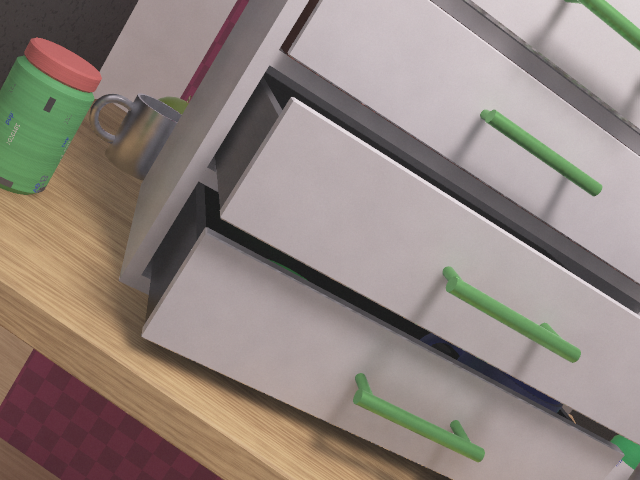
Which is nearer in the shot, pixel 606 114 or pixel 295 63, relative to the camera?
pixel 295 63

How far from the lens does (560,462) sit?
0.564 meters

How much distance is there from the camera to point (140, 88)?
10.703 ft

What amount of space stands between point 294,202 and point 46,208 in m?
0.258

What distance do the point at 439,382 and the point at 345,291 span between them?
0.854 ft

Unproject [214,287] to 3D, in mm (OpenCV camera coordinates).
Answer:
(-69, 31, 459)

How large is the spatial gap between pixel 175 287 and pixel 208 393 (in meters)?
0.080

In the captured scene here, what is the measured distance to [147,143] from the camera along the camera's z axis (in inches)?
30.41

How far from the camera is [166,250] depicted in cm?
55.3

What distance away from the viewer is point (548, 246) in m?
0.797

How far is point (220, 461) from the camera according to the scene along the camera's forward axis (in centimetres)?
45.5

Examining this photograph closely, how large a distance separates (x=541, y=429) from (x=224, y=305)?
0.270 meters

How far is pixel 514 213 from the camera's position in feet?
1.908

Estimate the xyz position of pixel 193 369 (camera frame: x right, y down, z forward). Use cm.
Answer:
(-8.9, 9.1, 49.6)

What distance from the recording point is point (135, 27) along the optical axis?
123.56 inches

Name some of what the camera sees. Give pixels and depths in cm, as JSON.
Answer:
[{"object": "jar", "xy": [41, 113], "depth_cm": 54.4}]

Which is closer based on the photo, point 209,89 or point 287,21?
point 287,21

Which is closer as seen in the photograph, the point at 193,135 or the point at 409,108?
the point at 409,108
